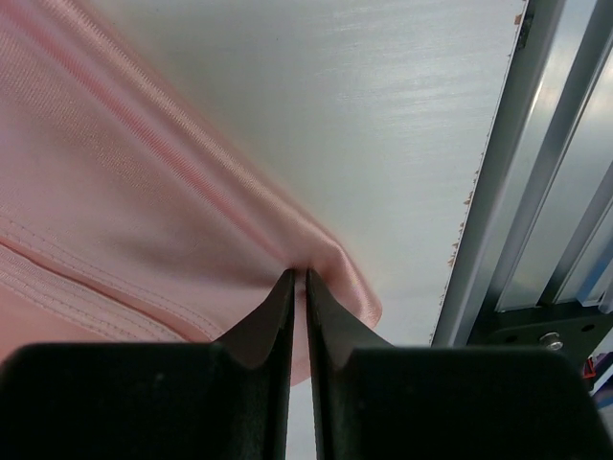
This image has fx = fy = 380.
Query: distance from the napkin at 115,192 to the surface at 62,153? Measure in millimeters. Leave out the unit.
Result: 17
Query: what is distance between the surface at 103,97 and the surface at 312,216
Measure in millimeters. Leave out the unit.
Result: 72
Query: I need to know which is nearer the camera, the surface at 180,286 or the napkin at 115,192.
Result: napkin at 115,192
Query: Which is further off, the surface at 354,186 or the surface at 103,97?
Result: surface at 354,186
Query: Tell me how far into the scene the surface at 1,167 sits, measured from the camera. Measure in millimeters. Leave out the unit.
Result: 103
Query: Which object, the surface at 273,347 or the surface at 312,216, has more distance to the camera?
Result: surface at 312,216
